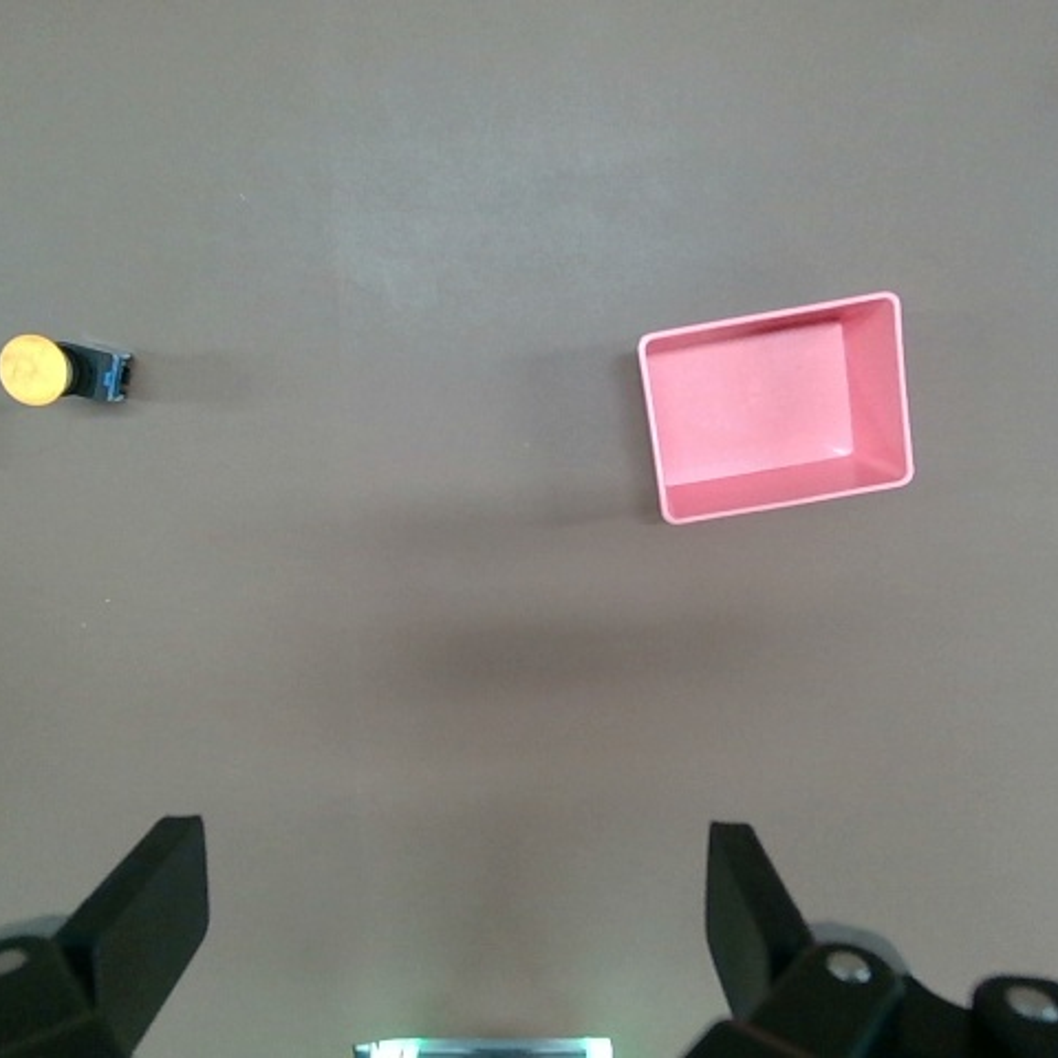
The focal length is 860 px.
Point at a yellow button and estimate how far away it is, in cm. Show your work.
Location: (34, 364)
Edges: (8, 344), (59, 395)
Apparent size = sqrt((59 - 8)^2 + (395 - 344)^2) = 72 px
Real size: about 4.0 cm
Depth = focal length * real size / apparent size = 860 * 4.0 / 72 = 47.8 cm
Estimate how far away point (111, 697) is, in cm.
59.4
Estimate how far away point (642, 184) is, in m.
0.517
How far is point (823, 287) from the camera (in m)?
0.528
